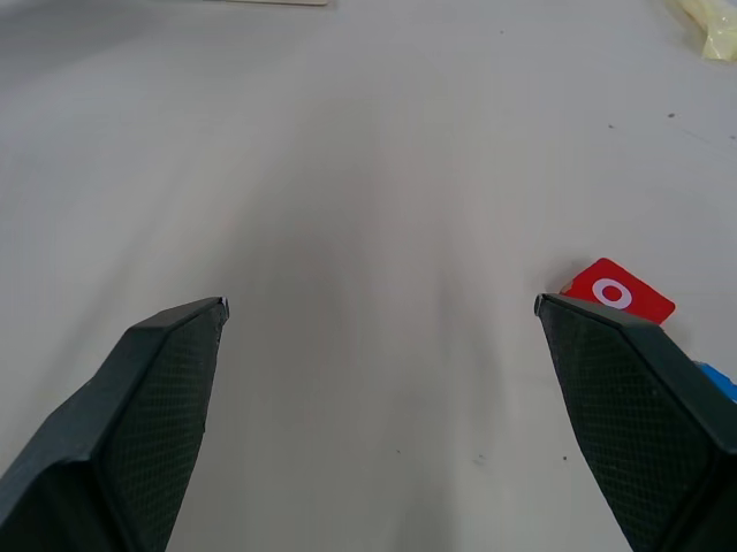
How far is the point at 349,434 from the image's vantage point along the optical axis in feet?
0.440

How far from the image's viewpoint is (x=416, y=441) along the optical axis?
13.5 centimetres

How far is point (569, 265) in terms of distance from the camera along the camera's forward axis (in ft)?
0.627

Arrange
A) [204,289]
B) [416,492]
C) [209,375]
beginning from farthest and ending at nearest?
1. [204,289]
2. [416,492]
3. [209,375]

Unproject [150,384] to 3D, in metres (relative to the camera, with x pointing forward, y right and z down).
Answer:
(0.065, -0.030, 0.016)

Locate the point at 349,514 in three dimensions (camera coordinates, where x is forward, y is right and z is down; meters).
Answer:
(0.119, -0.003, 0.063)

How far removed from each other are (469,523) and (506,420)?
0.112 feet

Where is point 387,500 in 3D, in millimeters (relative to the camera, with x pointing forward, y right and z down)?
(123, 7, 61)

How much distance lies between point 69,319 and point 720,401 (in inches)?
7.19

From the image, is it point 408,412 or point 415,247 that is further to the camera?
point 415,247

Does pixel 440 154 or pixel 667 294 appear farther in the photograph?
pixel 440 154

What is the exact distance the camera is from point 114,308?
16.5 cm

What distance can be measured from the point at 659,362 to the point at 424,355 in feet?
0.306

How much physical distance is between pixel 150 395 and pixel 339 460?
0.077 m

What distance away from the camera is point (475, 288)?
17.8 centimetres

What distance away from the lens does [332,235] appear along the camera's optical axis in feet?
0.633

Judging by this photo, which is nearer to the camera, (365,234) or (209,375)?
(209,375)

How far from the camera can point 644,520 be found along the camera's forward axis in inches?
2.61

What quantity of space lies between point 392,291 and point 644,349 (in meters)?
0.110

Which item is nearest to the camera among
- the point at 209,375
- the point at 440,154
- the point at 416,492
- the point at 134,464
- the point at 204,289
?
the point at 134,464

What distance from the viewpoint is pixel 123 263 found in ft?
0.592

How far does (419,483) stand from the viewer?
127 mm
